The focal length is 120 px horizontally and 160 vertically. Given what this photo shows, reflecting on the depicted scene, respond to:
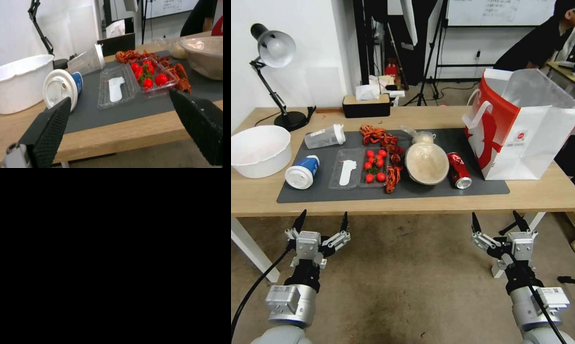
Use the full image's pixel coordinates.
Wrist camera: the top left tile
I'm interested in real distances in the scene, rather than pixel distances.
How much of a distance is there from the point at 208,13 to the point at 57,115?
2172 millimetres

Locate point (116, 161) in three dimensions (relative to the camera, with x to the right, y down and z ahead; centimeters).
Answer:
(4.1, 53.5, 109.6)

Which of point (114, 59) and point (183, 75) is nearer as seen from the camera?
point (183, 75)

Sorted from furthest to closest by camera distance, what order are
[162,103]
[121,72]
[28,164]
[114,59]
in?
[114,59]
[121,72]
[162,103]
[28,164]

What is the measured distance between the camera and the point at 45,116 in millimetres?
83

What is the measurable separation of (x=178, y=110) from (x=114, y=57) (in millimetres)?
582

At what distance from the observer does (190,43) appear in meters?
0.424

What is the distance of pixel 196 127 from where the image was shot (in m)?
0.085

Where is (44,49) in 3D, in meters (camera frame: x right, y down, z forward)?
(-0.466, -0.177, 0.813)

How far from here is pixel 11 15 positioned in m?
0.741

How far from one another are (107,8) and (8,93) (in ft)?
2.489

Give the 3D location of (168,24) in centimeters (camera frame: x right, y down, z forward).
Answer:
(131.2, -103.0, 278.0)

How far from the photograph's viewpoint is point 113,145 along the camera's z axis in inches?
8.75

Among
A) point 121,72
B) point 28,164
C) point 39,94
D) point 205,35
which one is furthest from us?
point 205,35

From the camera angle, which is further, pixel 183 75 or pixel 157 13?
pixel 157 13

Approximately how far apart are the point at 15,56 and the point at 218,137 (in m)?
1.054

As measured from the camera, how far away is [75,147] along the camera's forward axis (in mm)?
224

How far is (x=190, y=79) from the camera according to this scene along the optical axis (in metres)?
0.356

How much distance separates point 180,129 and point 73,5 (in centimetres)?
77.2

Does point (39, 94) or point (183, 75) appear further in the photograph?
point (39, 94)

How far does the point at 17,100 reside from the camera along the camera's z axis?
34.8 cm

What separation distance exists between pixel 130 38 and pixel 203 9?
1566 millimetres

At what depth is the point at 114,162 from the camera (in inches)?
43.06
